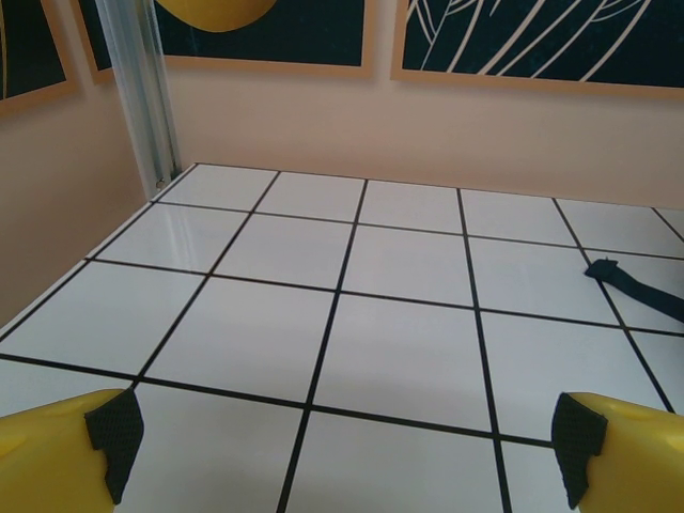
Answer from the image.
- How far into the scene is the point at <376, 347>, counting from the camera?
- 26.6 cm.
- How much distance separates the camera from the point at <336, 267>?
- 33.5 cm.
- Could you check if the point at <201, 46> is closer to the camera than 20 cm?
- No.
- Which is at a greater distance from the camera, the point at <399, 336> or the point at <630, 165>?
- The point at <630, 165>.
- Looking at this photo, what's the depth of the point at <267, 184>?
- 45.8 cm.
